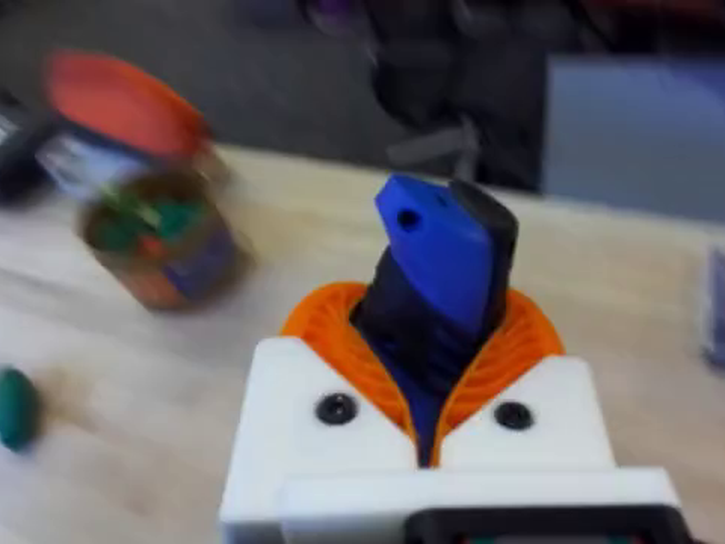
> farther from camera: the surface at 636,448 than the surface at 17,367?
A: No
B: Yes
A
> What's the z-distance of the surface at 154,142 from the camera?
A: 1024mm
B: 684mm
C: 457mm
B
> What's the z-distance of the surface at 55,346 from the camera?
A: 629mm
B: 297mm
A
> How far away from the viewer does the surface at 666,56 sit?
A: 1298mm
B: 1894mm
A
